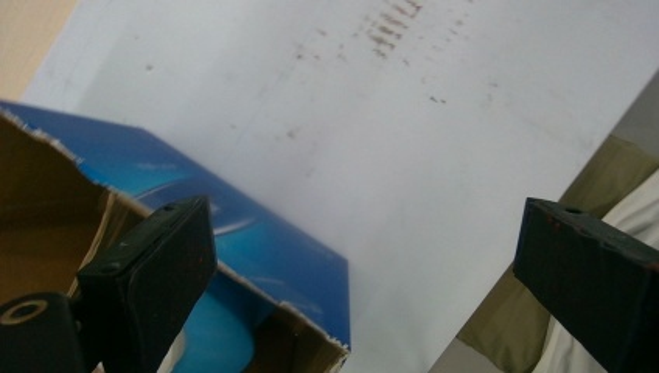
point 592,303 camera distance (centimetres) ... 7
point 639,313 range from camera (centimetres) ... 6
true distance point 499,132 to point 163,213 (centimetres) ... 33
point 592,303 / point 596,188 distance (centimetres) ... 46
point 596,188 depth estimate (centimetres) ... 43
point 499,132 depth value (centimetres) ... 33
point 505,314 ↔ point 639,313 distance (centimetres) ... 41
